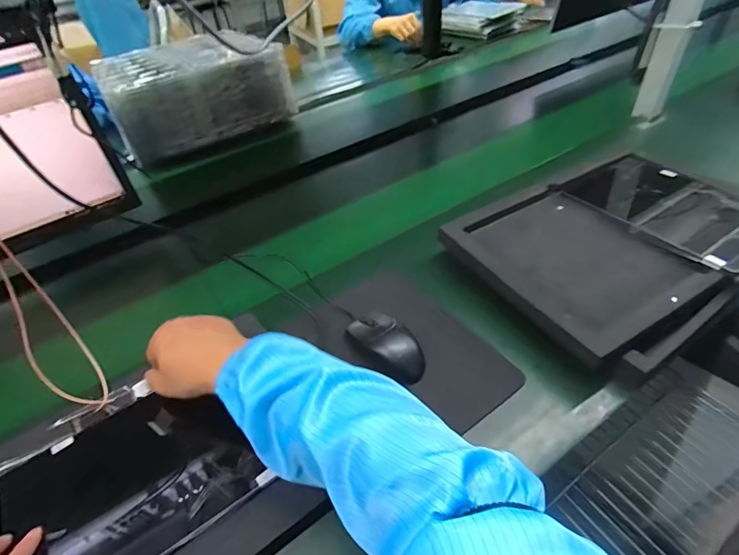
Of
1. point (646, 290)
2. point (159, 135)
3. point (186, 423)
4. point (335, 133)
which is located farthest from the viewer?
point (335, 133)

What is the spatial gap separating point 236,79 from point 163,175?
28.7 cm

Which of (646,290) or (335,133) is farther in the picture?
(335,133)

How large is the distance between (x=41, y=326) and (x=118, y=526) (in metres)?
0.42

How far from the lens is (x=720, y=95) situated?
1125 mm

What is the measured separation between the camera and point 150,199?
941mm

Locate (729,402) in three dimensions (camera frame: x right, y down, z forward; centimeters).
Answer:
(56.2, 19.5, 66.1)

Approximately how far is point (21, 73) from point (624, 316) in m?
0.83

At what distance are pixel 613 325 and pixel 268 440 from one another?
394 millimetres

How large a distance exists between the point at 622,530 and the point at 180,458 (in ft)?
2.37

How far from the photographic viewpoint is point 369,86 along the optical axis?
1.33 m

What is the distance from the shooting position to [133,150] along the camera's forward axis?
989mm

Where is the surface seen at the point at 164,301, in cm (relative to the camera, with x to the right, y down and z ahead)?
(-32.6, 3.8, 65.9)

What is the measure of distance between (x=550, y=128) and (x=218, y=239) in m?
0.89

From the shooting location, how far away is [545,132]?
3.697 ft

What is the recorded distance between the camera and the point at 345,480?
0.940 feet

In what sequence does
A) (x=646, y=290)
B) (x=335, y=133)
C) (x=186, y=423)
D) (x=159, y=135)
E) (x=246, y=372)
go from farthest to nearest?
(x=335, y=133)
(x=159, y=135)
(x=186, y=423)
(x=646, y=290)
(x=246, y=372)

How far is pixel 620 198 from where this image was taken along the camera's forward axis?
1.07 m

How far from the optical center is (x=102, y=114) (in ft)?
4.00

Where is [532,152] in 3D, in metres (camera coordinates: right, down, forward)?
(0.420, -0.323, 1.097)

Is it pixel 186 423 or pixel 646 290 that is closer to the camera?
pixel 646 290

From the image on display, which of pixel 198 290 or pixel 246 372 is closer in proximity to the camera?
pixel 246 372

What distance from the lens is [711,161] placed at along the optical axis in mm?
1196
